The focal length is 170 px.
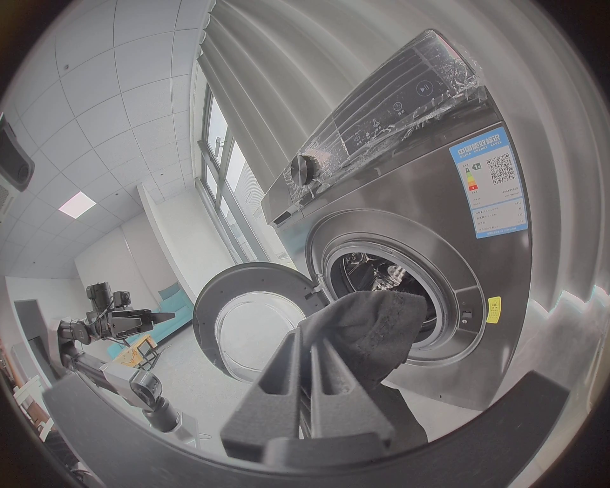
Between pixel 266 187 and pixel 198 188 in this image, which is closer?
pixel 266 187

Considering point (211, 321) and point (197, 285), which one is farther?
point (197, 285)

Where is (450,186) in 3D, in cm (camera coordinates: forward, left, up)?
(14.3, -16.2, 6.5)

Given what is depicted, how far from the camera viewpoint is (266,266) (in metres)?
0.468

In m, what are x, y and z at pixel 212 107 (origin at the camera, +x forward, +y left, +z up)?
(1.688, 1.293, 1.900)

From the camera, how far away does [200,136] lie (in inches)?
88.31

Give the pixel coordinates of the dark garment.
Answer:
[374,330]

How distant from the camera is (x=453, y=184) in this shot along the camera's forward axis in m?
0.138

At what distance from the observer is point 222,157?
7.019 feet

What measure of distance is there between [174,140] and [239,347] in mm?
3108

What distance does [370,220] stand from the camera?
0.855 ft

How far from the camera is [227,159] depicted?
2088mm

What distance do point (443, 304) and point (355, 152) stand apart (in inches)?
10.94

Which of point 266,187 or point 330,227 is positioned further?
point 266,187

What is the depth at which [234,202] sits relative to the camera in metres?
2.625

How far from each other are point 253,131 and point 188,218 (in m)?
3.306

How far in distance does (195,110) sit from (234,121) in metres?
1.555

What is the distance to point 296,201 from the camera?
1.194 ft
